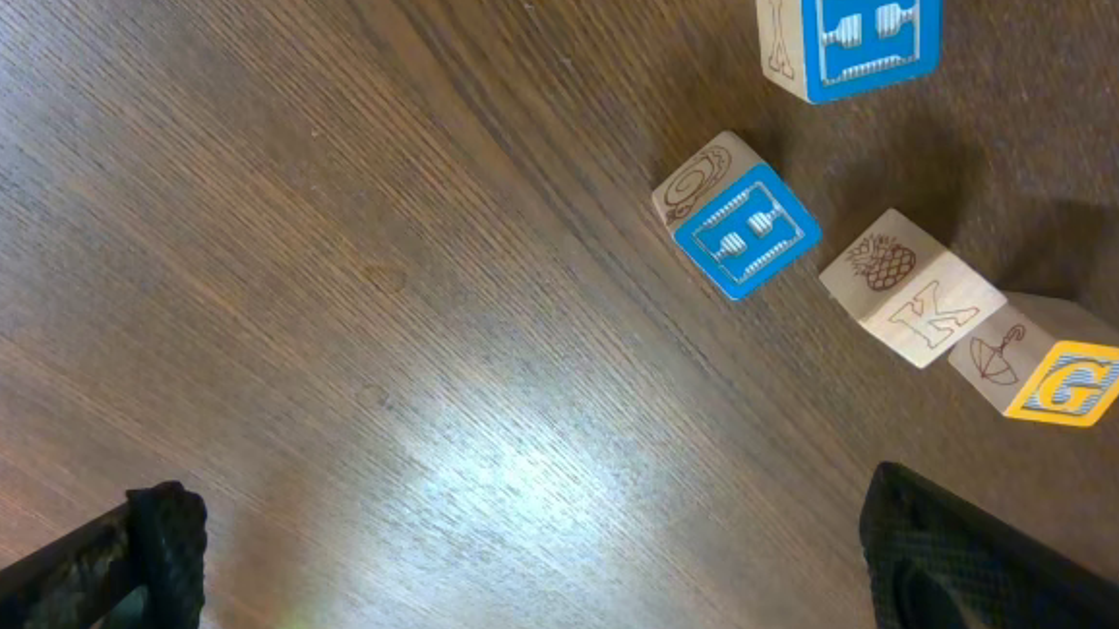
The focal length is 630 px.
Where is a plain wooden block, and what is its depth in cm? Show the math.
Pixel: (903, 283)
Opposite edges: (859, 238), (959, 338)
Apparent size = sqrt((959 - 859)^2 + (338 - 238)^2) = 141 px
Real size: about 4.0 cm
Distance from the camera = focal length * real size / apparent size = 630 * 4.0 / 141 = 17.9 cm
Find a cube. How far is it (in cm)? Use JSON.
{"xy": [1044, 359], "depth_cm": 18.6}
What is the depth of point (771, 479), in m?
0.253
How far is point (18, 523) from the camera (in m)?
0.269
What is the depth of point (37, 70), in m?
0.175
